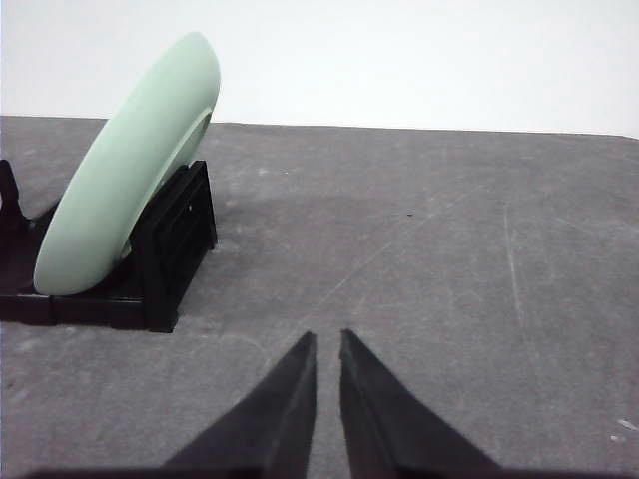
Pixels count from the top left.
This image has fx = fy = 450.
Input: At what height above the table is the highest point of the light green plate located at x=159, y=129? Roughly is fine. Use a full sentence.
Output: Measured up from the table, the highest point of the light green plate located at x=159, y=129 is at 171 mm.
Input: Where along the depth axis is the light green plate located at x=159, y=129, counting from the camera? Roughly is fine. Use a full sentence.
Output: The light green plate located at x=159, y=129 has a depth from the camera of 233 mm.
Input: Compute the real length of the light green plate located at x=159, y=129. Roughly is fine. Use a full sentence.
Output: The object referred to as the light green plate located at x=159, y=129 is roughly 175 mm long.
